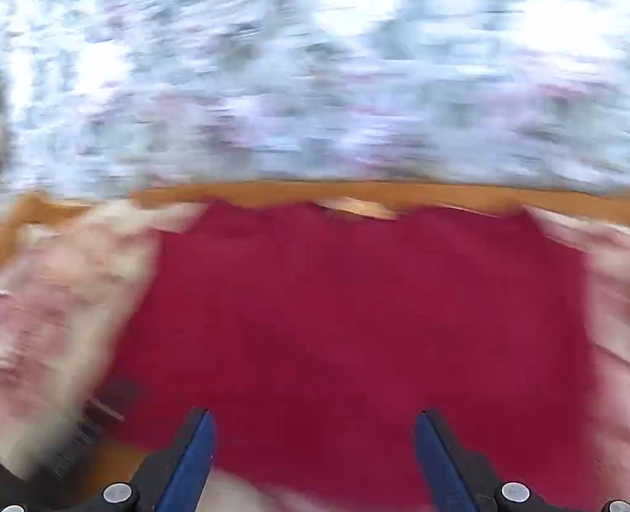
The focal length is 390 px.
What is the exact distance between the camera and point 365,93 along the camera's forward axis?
1.276ft

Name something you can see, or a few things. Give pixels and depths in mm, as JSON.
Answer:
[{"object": "dark red cloth", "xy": [356, 337], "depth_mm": 261}]

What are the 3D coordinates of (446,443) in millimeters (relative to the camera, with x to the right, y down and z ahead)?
(32, 44, 82)

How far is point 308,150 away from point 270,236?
0.139m

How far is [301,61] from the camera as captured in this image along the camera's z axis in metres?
0.394

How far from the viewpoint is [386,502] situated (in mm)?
174

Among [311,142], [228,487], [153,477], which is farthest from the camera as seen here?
[311,142]

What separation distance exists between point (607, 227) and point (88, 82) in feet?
2.274

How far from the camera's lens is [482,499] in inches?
2.36

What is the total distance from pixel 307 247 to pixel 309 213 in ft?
0.158

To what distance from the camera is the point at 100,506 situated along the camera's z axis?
0.062 metres

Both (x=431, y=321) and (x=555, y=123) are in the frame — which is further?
(x=555, y=123)

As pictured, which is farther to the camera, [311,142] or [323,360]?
[311,142]

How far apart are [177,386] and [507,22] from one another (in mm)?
458

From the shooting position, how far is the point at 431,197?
389 mm

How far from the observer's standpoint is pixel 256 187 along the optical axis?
0.460m

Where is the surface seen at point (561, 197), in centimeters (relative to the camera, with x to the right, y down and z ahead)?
(25.7, -7.1, 34.7)

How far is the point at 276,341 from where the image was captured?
269 mm
